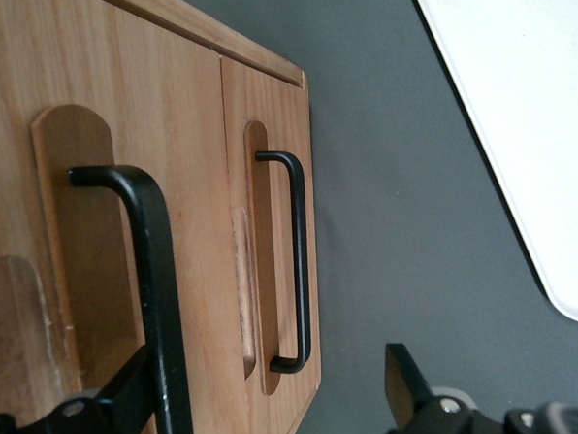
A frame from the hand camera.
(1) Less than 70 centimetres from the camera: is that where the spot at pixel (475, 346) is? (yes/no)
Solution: yes
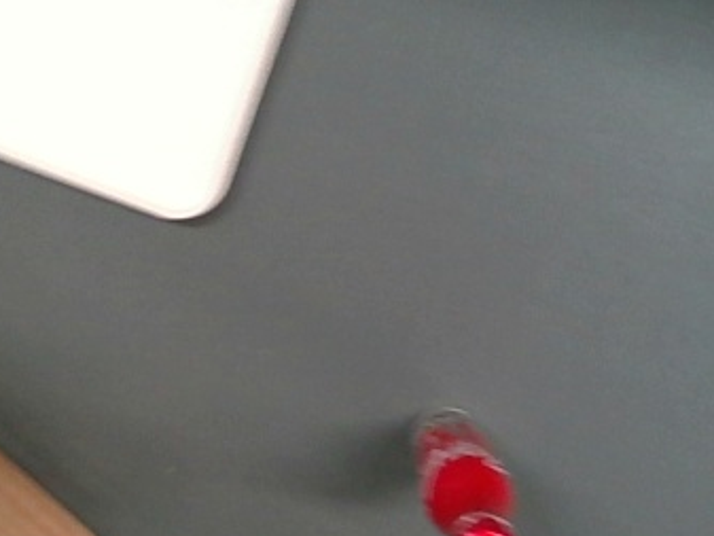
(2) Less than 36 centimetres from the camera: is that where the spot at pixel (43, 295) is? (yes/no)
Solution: no
